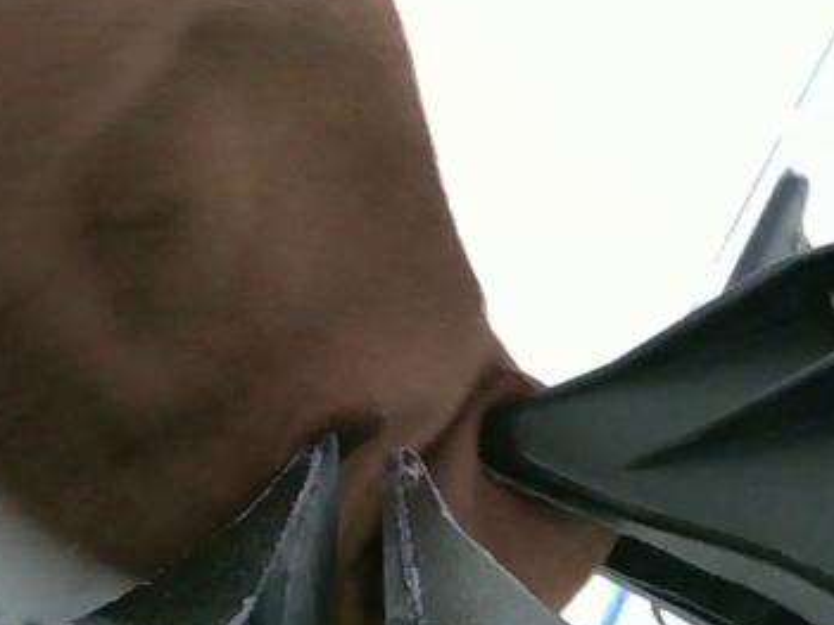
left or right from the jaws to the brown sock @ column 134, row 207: left
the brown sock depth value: 10.4 centimetres
